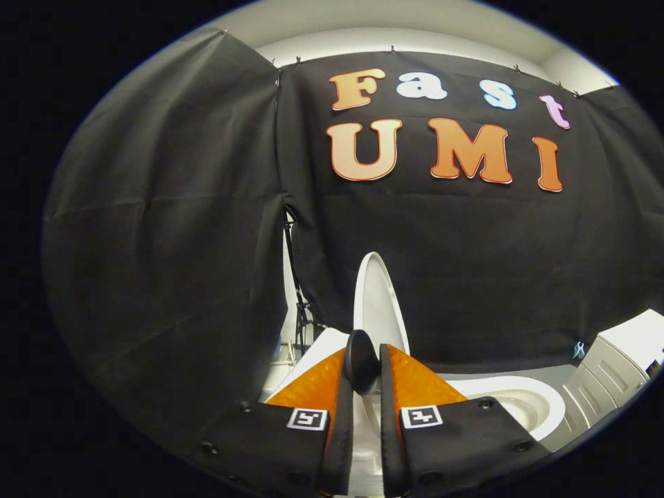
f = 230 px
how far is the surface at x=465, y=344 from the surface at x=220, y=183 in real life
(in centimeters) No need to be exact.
The surface at x=465, y=344 lies at a distance from the surface at x=220, y=183 of about 151 cm.
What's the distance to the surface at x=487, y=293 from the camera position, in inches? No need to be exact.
The surface at x=487, y=293 has a depth from the camera of 35 in.
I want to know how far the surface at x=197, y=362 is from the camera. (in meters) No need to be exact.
Measured from the camera, the surface at x=197, y=362 is 0.67 m away.
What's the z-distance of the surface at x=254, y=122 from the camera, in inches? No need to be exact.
Relative to the camera, the surface at x=254, y=122 sits at a depth of 37 in.
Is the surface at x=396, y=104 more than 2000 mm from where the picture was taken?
No
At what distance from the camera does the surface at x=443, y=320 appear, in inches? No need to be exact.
The camera is separated from the surface at x=443, y=320 by 40 in.
